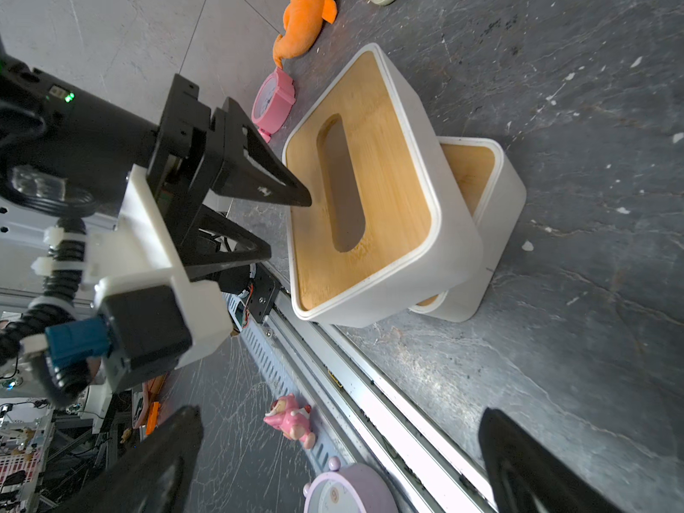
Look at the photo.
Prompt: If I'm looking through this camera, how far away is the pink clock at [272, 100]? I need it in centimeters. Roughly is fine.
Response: about 56 centimetres

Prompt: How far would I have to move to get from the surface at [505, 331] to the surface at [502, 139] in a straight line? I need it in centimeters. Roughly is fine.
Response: about 15 centimetres

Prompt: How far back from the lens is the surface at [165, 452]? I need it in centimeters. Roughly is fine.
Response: about 8 centimetres

